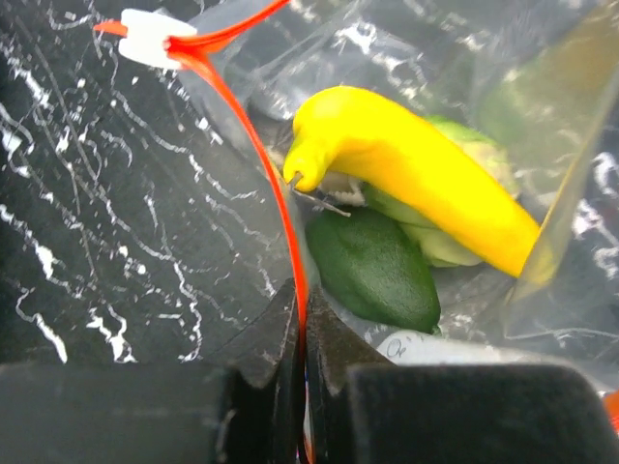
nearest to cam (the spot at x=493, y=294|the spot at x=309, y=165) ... The spot at x=309, y=165.
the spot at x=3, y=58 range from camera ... 37 cm.
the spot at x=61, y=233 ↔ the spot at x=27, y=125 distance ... 10 cm.
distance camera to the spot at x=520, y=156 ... 32 cm.
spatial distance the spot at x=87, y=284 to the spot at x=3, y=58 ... 22 cm.
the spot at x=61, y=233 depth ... 35 cm.
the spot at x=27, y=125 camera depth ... 36 cm.
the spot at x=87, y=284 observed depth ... 34 cm.
